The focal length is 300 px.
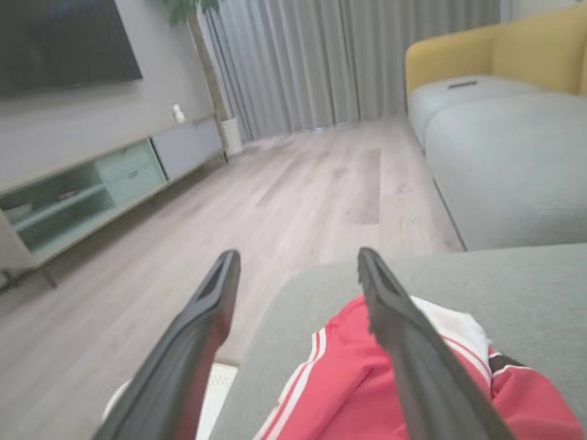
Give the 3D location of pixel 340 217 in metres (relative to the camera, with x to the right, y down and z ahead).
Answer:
(0.225, -0.013, 1.437)

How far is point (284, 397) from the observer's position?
228 millimetres

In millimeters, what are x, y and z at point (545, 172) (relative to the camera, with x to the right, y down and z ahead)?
(512, -97, 590)

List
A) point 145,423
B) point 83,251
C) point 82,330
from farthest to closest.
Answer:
point 83,251 → point 82,330 → point 145,423

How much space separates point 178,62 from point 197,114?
20.36 inches

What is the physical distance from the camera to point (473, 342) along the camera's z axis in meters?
0.23

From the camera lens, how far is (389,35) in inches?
126.89

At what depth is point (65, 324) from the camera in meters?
1.13

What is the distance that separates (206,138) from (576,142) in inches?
102.44

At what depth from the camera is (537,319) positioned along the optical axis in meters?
0.27

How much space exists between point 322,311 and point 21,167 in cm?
205.9

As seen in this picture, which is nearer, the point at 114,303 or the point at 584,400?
the point at 584,400

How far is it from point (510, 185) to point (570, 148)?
186mm

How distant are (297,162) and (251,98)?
1.81m

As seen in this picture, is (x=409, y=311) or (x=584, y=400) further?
(x=584, y=400)

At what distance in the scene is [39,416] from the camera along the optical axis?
762mm

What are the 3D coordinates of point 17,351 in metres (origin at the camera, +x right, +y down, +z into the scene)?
(-1.025, 0.486, 1.046)

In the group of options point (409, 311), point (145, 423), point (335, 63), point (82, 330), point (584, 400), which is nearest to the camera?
point (145, 423)

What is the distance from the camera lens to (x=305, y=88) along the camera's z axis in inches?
144.55

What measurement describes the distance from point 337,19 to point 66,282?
3.47 metres

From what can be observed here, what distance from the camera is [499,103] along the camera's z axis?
3.746 ft

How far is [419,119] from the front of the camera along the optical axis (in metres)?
1.85

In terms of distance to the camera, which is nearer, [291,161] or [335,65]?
[291,161]
